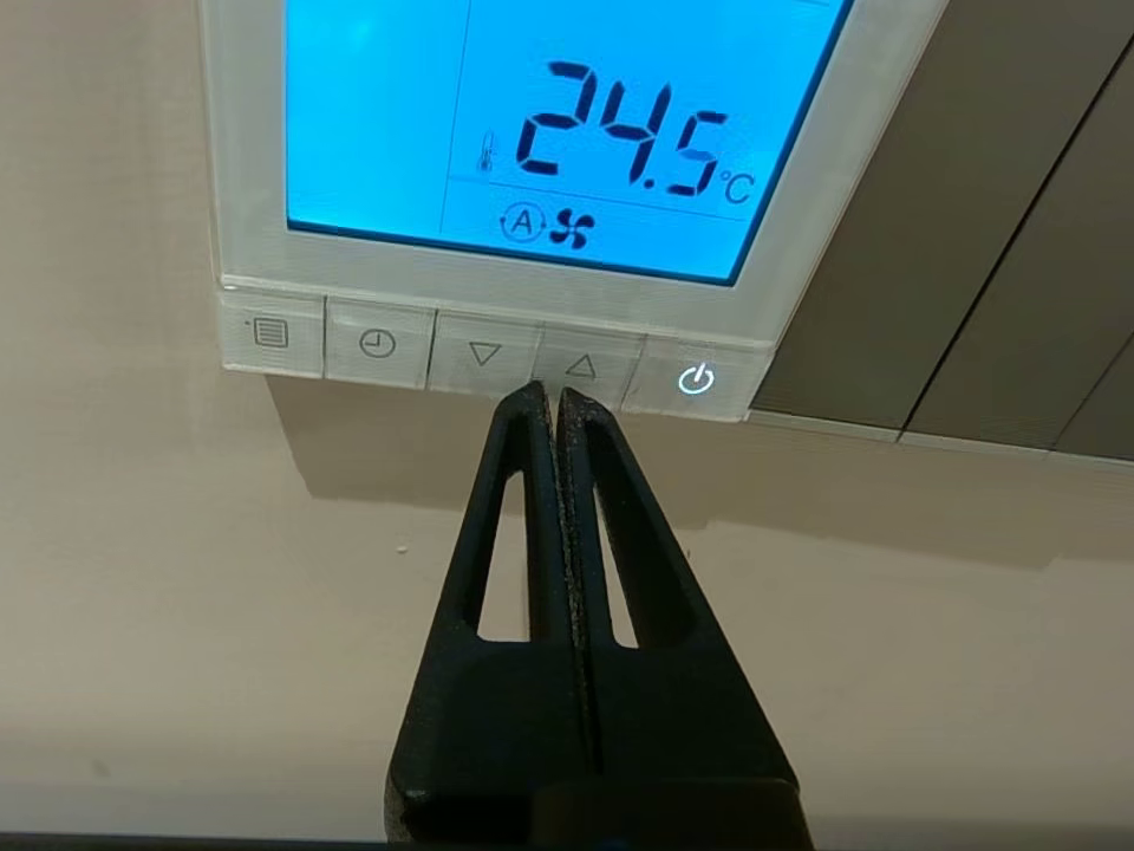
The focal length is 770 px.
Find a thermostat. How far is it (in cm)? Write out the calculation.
Location: (533, 181)
Endpoints: (216, 210), (841, 210)
Apparent size = 841 − 216 = 625 px
Actual size ≈ 8.6 cm
Distance from the camera = focal length × actual size / apparent size = 770 × 8.6 / 625 = 10.6 cm
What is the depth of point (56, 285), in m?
0.128
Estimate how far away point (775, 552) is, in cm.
17.6
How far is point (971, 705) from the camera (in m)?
0.223
